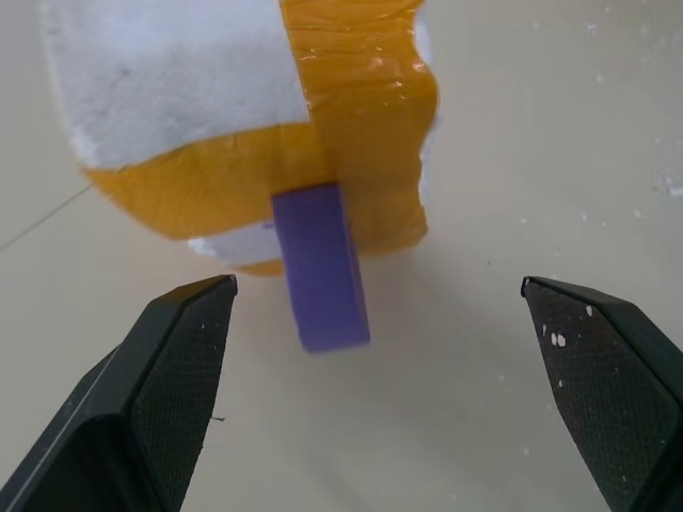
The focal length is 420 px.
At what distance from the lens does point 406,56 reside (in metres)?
0.090

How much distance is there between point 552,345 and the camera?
0.302 ft

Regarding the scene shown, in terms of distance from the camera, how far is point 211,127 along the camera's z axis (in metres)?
0.092

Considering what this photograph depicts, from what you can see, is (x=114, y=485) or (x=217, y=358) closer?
(x=114, y=485)

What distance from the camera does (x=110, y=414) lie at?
5.7 centimetres

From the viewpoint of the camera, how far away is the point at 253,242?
0.135 meters

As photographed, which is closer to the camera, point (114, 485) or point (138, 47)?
point (114, 485)

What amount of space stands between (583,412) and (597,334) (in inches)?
0.64

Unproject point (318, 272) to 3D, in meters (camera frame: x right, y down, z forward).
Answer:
(-0.006, 0.004, 0.121)

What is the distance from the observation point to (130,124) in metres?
0.092

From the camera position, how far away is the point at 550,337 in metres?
0.093

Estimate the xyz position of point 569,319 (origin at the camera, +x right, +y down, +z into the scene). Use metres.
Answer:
(0.047, 0.013, 0.085)

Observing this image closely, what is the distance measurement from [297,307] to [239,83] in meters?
0.063

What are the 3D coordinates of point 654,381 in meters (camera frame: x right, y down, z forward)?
(0.047, 0.019, 0.062)

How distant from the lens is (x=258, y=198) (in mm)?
114

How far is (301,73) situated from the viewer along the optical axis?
0.290ft

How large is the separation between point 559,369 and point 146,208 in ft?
0.348

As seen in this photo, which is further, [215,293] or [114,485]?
[215,293]

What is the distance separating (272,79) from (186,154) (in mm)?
26

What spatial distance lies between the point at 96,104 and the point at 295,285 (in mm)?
66
